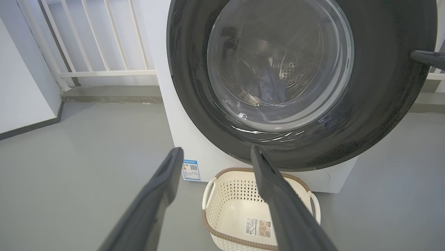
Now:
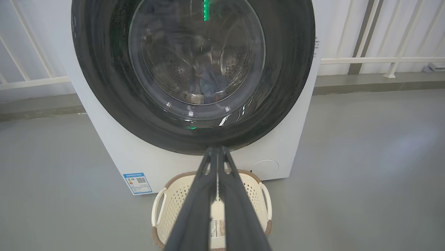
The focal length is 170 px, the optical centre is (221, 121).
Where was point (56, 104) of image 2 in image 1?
[127, 93]
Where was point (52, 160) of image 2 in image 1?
[120, 139]
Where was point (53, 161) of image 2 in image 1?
[121, 140]
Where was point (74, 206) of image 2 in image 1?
[134, 180]
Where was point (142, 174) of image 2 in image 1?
[196, 162]
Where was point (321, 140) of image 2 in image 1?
[380, 160]
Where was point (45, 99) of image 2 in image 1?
[119, 88]
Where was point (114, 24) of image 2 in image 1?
[199, 29]
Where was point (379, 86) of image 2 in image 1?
out of view
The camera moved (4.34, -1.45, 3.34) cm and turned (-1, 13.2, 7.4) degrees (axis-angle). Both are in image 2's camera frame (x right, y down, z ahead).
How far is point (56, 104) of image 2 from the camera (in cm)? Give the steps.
In image 1: (127, 93)
Lens distortion: too large to triangulate
Depth by eye ≈ 105.2 cm
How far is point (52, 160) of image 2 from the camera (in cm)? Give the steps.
In image 1: (120, 139)
Lens distortion: too large to triangulate
Depth by eye ≈ 78.9 cm
